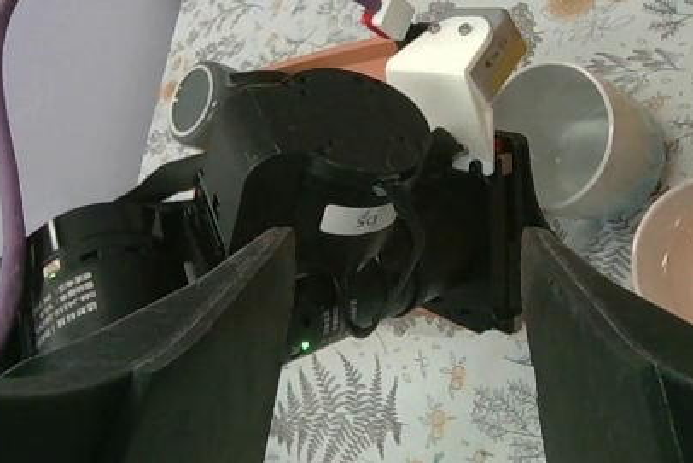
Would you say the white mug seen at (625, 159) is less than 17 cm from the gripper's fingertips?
no
